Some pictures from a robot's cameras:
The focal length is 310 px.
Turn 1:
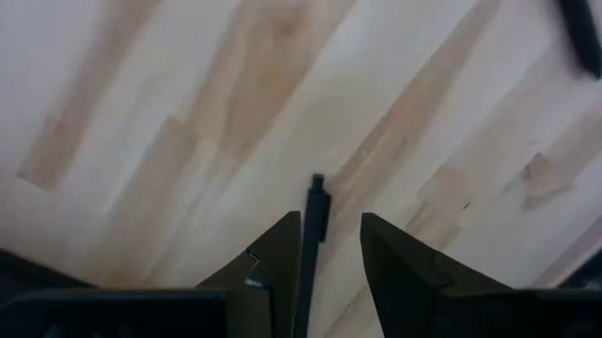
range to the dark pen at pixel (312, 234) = 0.139 metres
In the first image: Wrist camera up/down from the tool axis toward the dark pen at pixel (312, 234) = down
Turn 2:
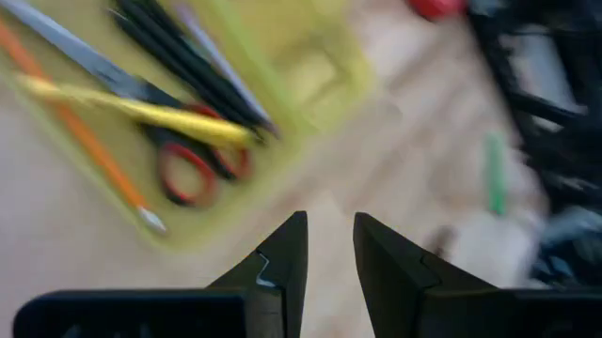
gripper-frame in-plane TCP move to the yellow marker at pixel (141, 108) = left 0.119 metres and up 0.027 metres
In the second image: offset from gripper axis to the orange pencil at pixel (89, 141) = left 0.145 metres and up 0.009 metres
